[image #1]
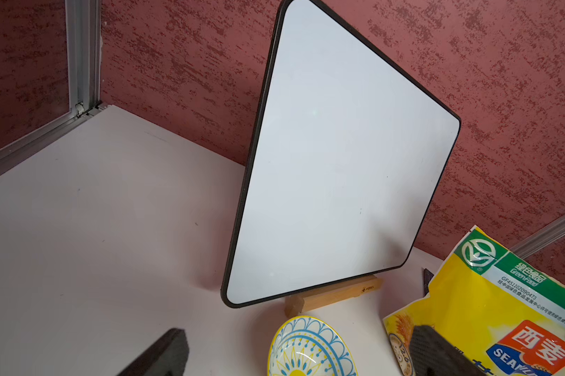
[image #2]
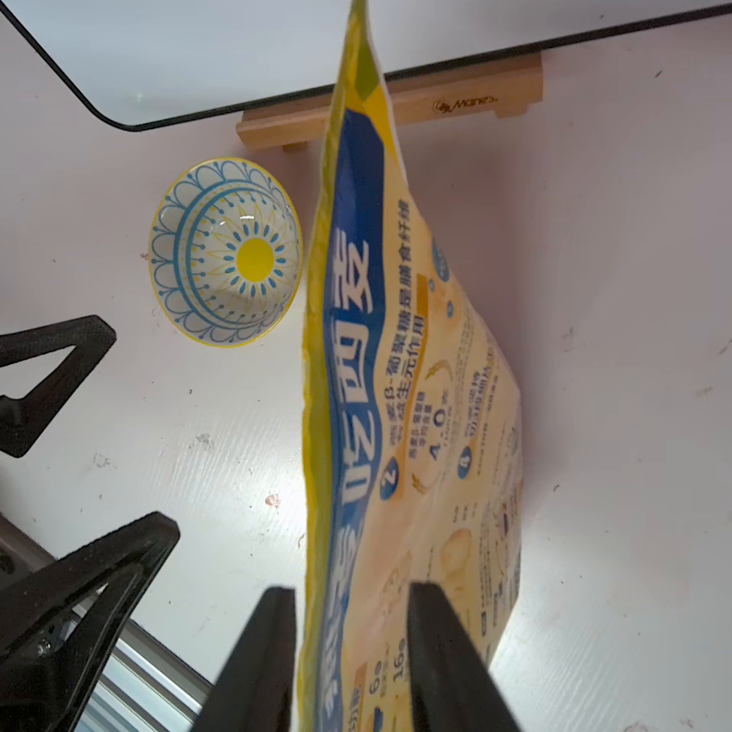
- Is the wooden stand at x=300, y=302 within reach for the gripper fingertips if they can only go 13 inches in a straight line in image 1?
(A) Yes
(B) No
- A
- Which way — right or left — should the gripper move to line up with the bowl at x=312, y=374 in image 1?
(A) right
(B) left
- A
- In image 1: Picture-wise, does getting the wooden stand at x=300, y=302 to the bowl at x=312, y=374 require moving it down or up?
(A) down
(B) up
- A
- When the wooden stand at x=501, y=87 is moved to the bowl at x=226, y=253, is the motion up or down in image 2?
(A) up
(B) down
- B
